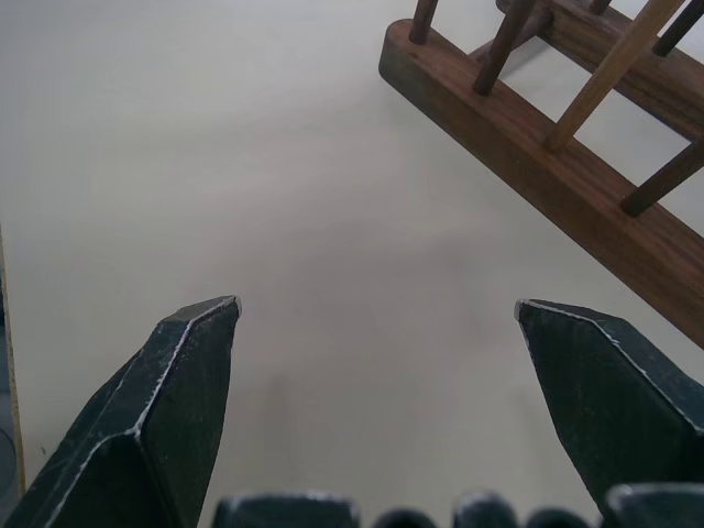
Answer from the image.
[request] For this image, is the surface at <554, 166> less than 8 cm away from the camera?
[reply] No
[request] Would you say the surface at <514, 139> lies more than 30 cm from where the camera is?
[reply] No
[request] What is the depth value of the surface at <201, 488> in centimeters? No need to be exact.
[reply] Somewhere near 7 cm.
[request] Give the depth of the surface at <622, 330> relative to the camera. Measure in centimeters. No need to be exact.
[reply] 7 cm from the camera.
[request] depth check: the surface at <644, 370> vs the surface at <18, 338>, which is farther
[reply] The surface at <18, 338> lies farther out.
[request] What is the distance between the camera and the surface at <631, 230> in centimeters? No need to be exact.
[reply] Depth: 16 cm.
